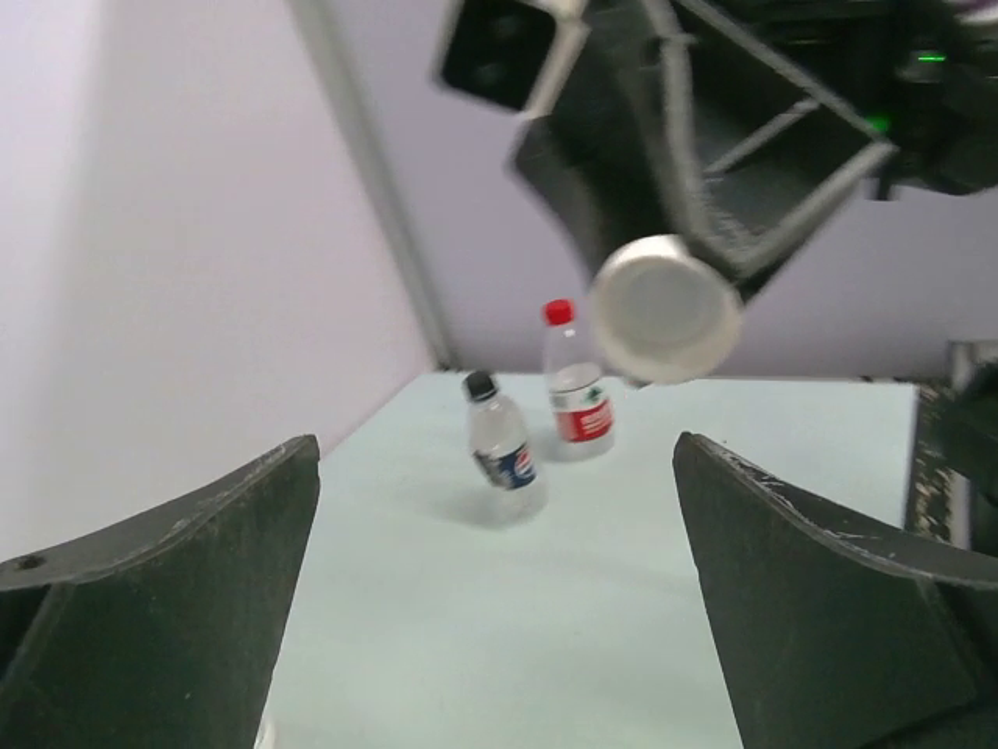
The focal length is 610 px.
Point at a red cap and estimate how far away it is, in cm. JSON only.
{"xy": [560, 314], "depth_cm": 63.3}
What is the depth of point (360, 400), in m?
0.940
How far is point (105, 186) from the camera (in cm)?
64.9
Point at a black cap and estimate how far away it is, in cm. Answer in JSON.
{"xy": [482, 386], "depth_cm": 58.6}
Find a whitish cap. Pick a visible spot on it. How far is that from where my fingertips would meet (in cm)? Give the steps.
Where the fingertips would meet: pixel (496, 451), depth ≈ 14.9 cm
Whitish cap: pixel (668, 315), depth ≈ 13.2 cm
Ahead = object depth − fingertip depth = 13.2 − 14.9 = -1.7 cm
Right of the fingertips ≈ 3.7 cm
Down from the fingertips ≈ -3.1 cm
Total distance = √(ahead² + right² + down²) = √((-1.7)² + 3.7² + (-3.1)²) = 5.1 cm
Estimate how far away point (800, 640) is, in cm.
8.8
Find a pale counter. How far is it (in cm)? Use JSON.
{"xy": [622, 626], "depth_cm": 48.4}
